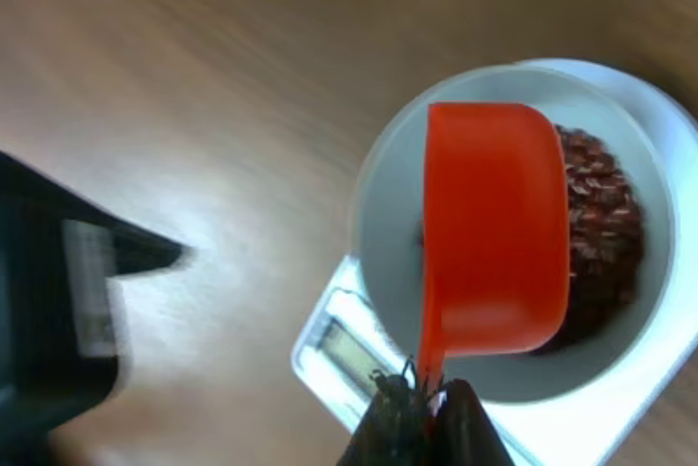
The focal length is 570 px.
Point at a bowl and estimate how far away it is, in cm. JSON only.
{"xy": [508, 377], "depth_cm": 21.2}
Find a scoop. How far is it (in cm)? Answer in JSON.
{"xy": [498, 225], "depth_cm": 11.8}
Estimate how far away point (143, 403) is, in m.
0.393
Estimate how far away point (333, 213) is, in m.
0.338
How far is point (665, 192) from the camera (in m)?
0.183
